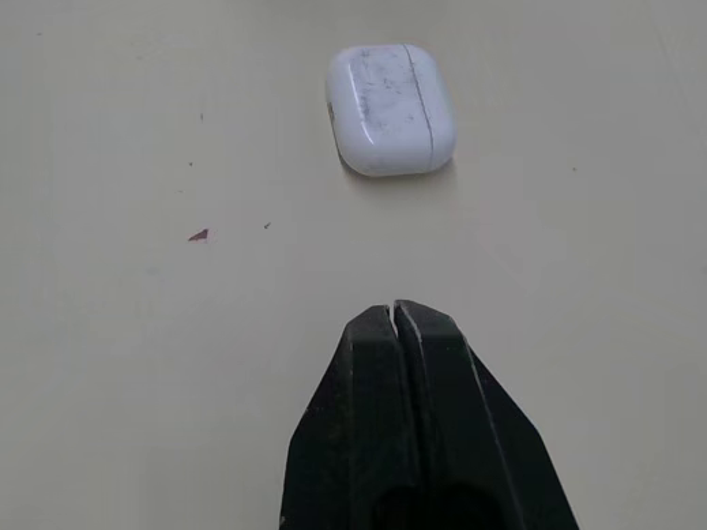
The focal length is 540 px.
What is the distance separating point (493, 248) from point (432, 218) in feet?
0.082

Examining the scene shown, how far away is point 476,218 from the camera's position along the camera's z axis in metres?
0.197

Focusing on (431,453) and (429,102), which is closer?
(431,453)

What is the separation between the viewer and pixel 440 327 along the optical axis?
7.9 cm

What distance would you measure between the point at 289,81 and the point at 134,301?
0.101 metres

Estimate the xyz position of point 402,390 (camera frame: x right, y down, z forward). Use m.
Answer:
(0.006, 0.016, 0.069)

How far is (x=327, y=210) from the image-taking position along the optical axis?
0.187m

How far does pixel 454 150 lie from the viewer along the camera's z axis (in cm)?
19.2

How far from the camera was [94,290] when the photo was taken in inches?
6.29

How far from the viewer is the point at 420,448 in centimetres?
6.4

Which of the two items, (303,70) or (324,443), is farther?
(303,70)

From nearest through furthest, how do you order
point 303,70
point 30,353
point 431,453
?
1. point 431,453
2. point 30,353
3. point 303,70

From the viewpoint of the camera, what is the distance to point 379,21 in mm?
222

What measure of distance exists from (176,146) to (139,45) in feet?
0.148

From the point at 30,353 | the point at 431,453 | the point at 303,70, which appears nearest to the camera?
the point at 431,453

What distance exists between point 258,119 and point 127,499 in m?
0.131

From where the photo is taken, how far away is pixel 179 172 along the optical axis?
18.0 centimetres

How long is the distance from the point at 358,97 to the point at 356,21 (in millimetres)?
55

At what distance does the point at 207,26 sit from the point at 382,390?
7.23 inches

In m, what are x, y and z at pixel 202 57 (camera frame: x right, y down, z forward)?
(-0.057, -0.078, 0.198)

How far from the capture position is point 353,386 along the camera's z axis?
0.223 ft

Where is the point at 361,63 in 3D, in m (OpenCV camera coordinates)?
(0.003, -0.073, 0.191)
